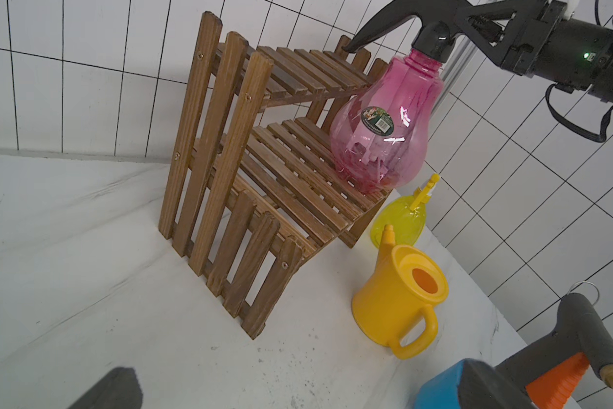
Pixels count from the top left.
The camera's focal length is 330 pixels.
Question: How far must the arm move sideways so the gripper is aligned with the yellow watering can at x=407, y=284? Round it.
Answer: 16 centimeters right or so.

Question: How far must the arm move sideways so the gripper is aligned with the pink sprayer at x=381, y=123? Round it.
Answer: 12 centimeters right or so.

Question: If the hand keeps moving straight where it points, how far until the fingertips are level with the yellow watering can at x=407, y=284? Round it.
Answer: 27 centimeters ahead.

